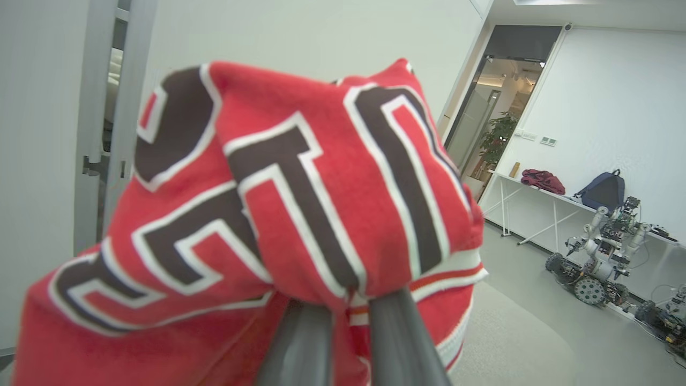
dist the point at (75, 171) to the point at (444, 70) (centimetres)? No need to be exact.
110 centimetres.
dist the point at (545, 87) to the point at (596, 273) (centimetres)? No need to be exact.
236 centimetres.
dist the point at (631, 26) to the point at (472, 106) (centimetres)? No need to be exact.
191 centimetres.
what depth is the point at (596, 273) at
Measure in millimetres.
2189 millimetres.
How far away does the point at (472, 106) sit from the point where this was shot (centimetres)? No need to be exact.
416 centimetres.
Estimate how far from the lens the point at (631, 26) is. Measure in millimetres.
2592 millimetres.
